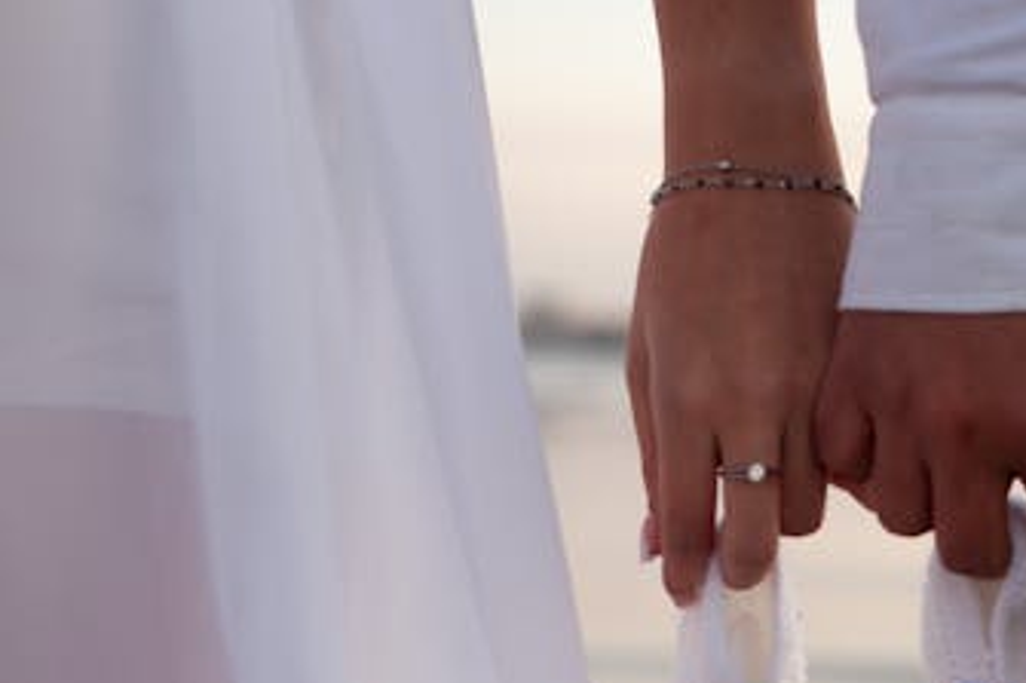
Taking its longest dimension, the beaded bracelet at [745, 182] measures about 0.06m.
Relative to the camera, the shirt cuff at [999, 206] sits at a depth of 1.57m.
